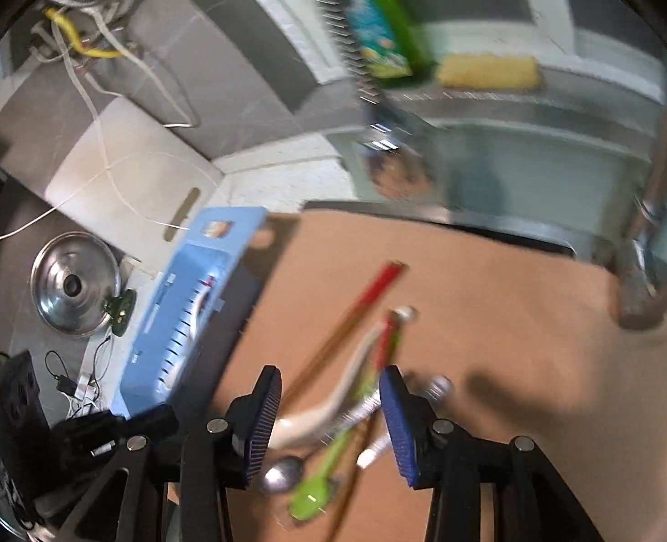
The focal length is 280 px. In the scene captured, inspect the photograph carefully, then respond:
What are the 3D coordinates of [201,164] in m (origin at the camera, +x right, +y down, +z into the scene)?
(-0.303, -0.255, 0.571)

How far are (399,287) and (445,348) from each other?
6.7 cm

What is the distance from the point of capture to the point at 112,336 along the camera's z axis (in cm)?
58.0

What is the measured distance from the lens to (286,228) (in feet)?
1.227

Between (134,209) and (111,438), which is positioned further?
(134,209)

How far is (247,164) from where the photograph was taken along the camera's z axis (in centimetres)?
54.7

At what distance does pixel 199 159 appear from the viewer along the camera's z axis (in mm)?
565

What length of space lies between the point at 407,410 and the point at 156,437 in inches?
7.17

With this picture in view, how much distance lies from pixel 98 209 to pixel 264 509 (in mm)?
591

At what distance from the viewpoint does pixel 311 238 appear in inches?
12.55

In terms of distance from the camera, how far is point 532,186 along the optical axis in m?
0.200

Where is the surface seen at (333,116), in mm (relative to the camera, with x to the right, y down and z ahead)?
(0, -225, 363)

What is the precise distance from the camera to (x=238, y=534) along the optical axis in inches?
6.83

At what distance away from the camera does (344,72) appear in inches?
15.26

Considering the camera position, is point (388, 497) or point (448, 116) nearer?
point (388, 497)

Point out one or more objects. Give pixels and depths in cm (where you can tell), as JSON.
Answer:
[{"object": "metal spoon bowl", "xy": [283, 476], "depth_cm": 18.2}, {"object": "white cutting board", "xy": [133, 167], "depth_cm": 45.5}, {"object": "steel pot lid", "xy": [76, 285]}, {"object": "yellow sponge", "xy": [487, 71]}]

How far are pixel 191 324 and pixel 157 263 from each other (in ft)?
0.772

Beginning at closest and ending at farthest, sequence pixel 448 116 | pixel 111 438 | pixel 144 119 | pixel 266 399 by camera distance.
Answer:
1. pixel 266 399
2. pixel 111 438
3. pixel 448 116
4. pixel 144 119
